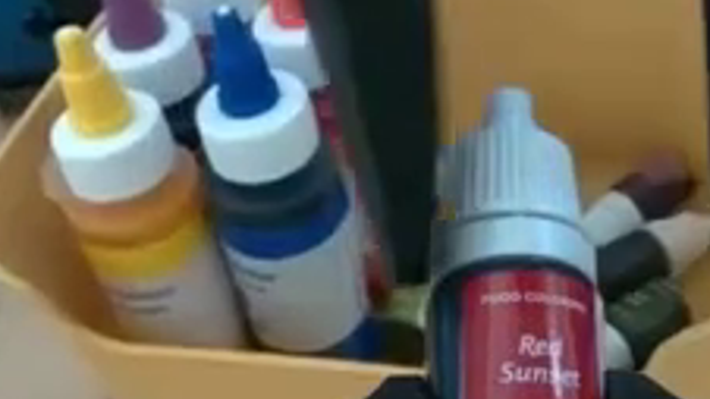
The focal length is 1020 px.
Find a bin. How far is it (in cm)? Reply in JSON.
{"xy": [563, 26], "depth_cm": 31.0}
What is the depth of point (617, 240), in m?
0.297
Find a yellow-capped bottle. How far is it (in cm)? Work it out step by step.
Location: (124, 186)
Endpoints: (72, 229), (195, 165)
Span in pixels = sqrt((195 - 72)^2 + (229 - 165)^2) = 139 px
True span: about 3.4 cm
Depth = focal length * true span / span in pixels = 1020 * 3.4 / 139 = 24.9 cm
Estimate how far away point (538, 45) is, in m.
0.316
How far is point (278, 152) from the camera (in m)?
0.242
